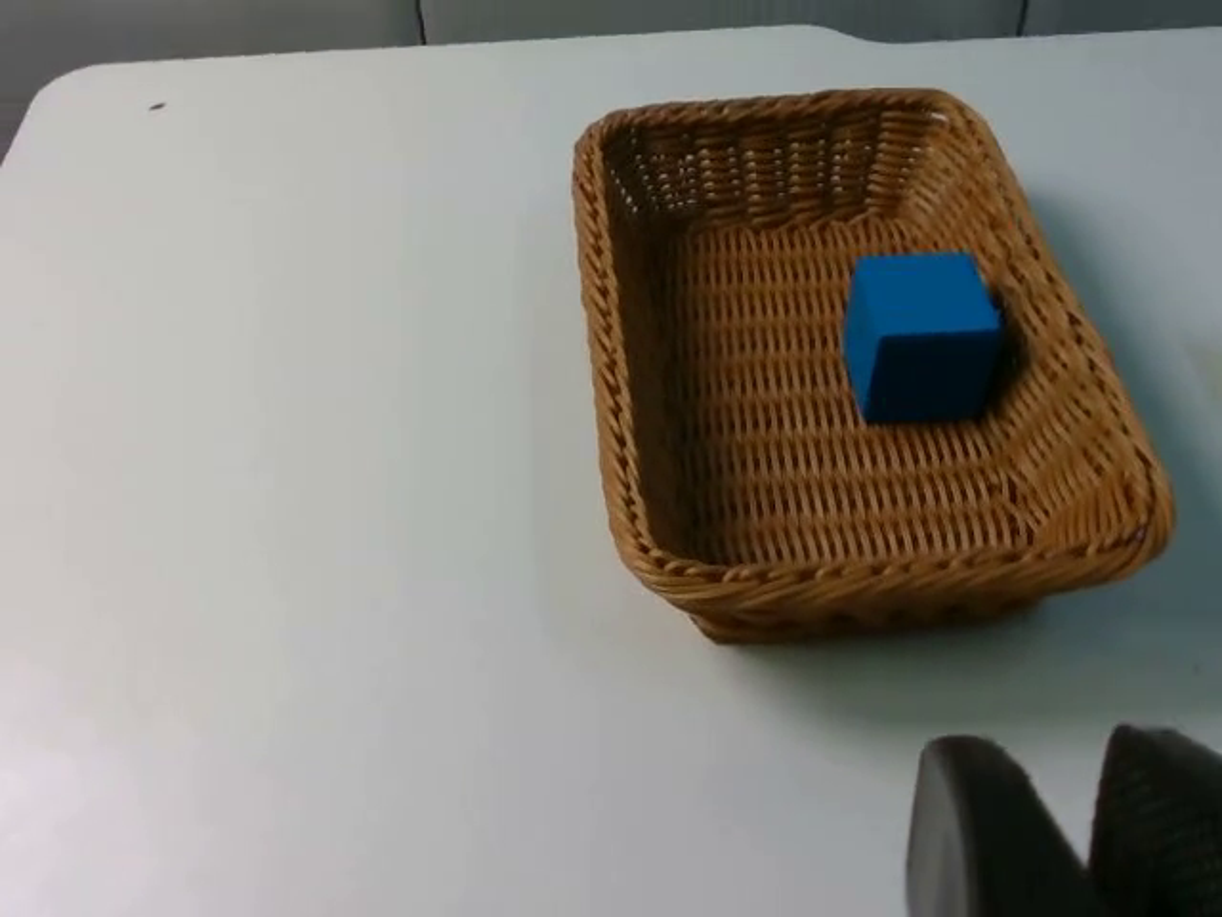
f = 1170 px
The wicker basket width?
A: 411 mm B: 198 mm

B

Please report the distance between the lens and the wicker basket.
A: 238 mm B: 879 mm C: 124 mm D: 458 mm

D

